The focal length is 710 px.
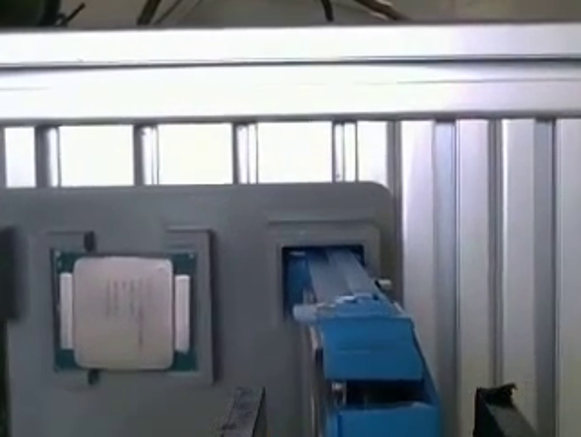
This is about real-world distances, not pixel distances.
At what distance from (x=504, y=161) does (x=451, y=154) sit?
21 millimetres

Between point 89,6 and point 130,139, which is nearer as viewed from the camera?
point 130,139

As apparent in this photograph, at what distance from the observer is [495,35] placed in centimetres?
27.2

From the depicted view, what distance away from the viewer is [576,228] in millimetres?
278

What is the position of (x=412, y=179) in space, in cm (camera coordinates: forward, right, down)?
(27.9, 4.8, -1.6)

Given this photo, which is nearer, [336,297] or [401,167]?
[336,297]

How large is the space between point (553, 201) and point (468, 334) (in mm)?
63

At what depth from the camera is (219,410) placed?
0.280 m

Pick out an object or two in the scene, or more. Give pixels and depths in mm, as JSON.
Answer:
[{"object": "processor chip", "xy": [125, 313], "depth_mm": 265}]

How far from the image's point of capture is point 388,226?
277 millimetres

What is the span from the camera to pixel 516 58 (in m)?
0.275

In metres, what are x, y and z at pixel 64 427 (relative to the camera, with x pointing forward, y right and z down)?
(0.284, -0.089, 0.082)

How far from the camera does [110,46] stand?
277mm

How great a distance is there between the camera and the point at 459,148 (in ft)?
0.910

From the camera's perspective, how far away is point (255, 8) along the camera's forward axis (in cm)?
104.0

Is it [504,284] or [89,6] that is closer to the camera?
[504,284]

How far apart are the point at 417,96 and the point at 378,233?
0.057 m

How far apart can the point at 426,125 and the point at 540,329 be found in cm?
9.4
